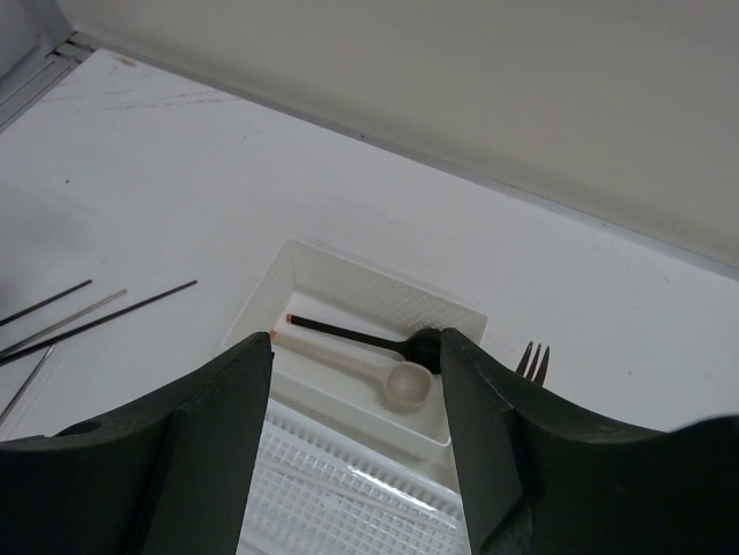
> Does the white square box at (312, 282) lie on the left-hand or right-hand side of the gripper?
left
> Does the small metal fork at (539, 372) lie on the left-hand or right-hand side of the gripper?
right
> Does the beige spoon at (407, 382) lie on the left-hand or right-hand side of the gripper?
right
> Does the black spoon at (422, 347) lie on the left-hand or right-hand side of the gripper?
right
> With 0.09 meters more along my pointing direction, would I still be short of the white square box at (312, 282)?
yes
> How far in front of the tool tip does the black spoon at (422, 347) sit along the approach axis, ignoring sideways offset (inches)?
around 6.1 inches
